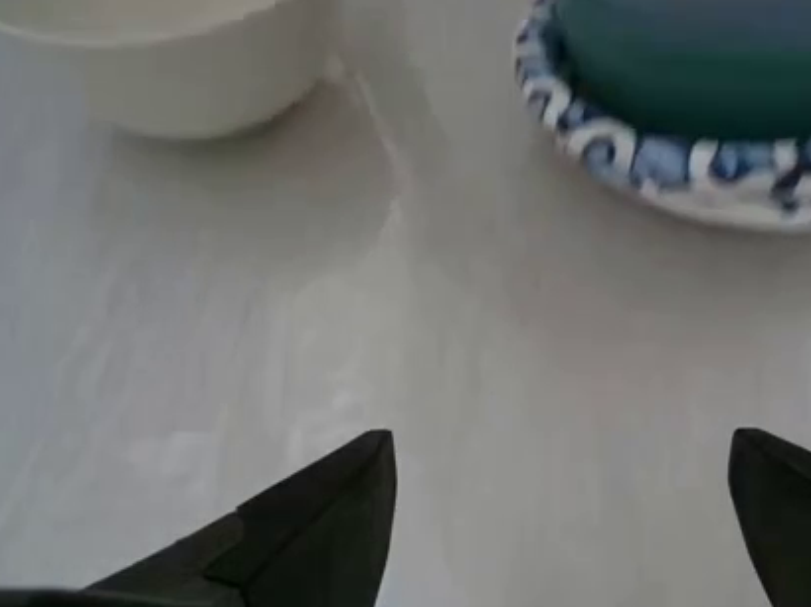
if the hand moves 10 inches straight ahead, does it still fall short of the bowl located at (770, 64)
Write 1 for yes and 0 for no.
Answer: 0
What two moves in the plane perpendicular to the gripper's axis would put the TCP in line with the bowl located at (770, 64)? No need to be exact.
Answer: Right 8 centimeters / up 7 centimeters.
